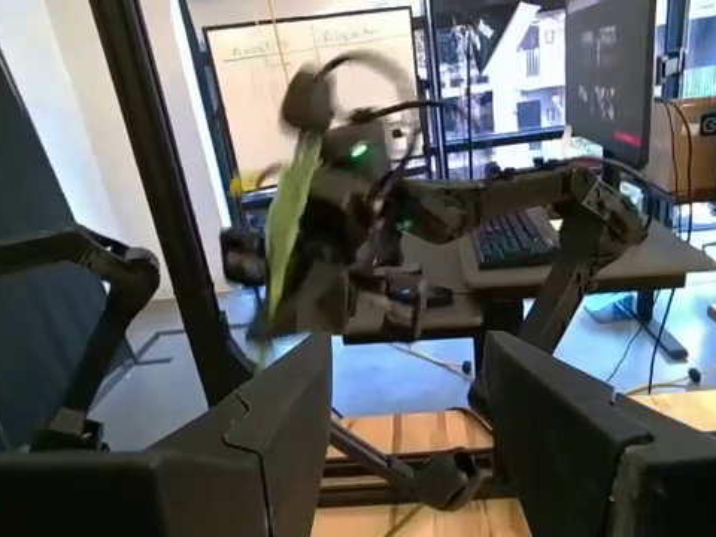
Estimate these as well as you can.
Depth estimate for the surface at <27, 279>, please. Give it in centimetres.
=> approx. 228.4 centimetres
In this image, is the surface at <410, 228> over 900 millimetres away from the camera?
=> no
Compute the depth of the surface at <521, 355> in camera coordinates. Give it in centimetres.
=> approx. 8.9 centimetres
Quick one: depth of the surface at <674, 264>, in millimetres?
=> approx. 902 millimetres
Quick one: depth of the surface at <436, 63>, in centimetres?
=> approx. 302.4 centimetres
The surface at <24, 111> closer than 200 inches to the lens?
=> yes
